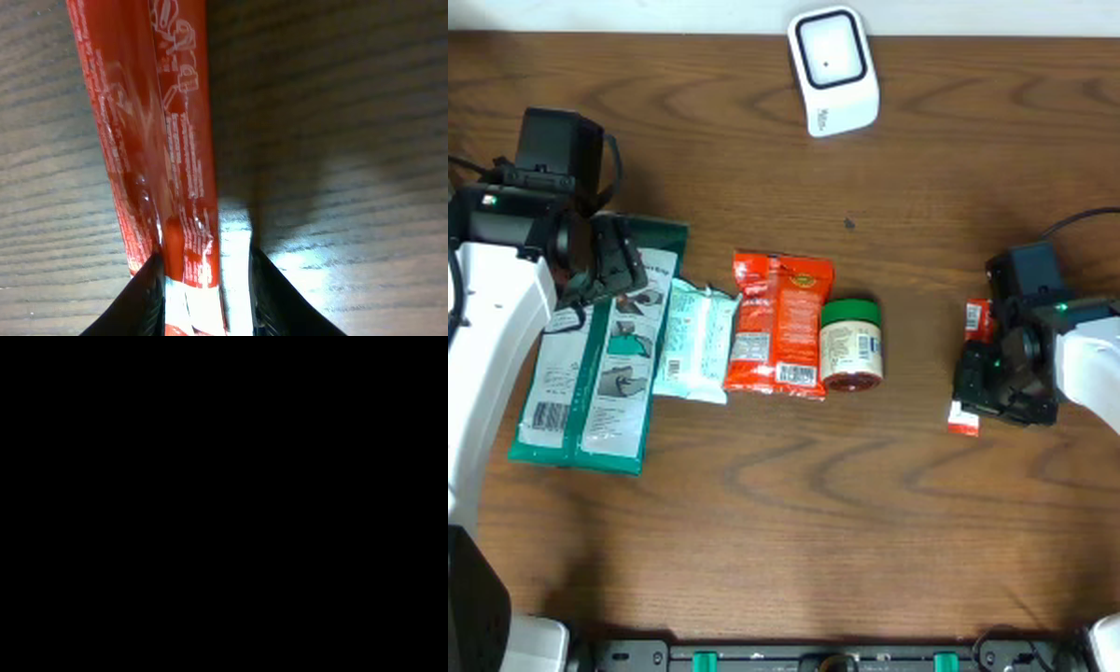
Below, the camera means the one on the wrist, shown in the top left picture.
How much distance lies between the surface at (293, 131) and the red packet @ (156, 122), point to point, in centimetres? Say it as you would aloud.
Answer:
four centimetres
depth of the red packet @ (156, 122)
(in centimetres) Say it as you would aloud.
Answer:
eight centimetres
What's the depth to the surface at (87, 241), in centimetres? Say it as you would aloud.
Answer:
ten centimetres
